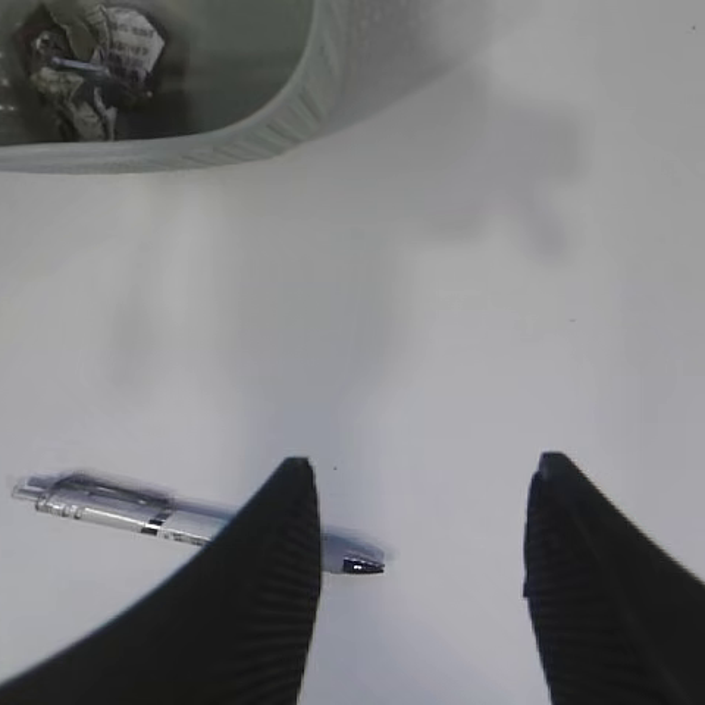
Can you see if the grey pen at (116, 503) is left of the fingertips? yes
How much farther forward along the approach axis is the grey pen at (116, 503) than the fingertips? 5.3 inches
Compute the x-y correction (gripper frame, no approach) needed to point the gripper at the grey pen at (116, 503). 4.6 inches to the left, 4.3 inches down
